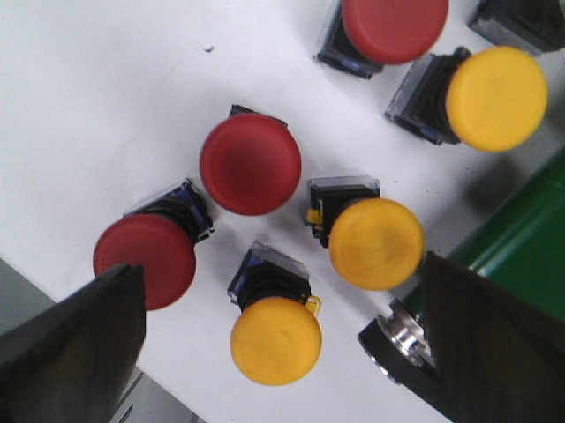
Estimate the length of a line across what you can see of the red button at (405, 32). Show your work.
Physical span: about 3.4 cm
Edges: (346, 32), (440, 32)
Span in pixels = 440 - 346 = 94 px
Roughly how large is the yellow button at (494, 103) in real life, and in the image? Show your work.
Physical span: about 3.8 cm
Edges: (473, 146), (521, 51)
Span in pixels = sqrt((521 - 473)^2 + (146 - 51)^2) = 106 px
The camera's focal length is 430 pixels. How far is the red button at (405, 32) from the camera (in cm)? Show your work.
Depth = focal length * physical span / span in pixels = 430 * 3.4 / 94 = 15.6 cm
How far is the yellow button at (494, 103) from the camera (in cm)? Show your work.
Depth = focal length * physical span / span in pixels = 430 * 3.8 / 106 = 15.4 cm
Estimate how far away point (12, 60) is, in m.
0.216
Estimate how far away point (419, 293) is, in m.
0.195
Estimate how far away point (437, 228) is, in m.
0.254
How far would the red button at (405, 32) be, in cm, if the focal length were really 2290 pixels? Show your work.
Depth = focal length * physical span / span in pixels = 2290 * 3.4 / 94 = 82.8 cm
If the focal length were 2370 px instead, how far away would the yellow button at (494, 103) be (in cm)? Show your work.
Depth = focal length * physical span / span in pixels = 2370 * 3.8 / 106 = 85.0 cm
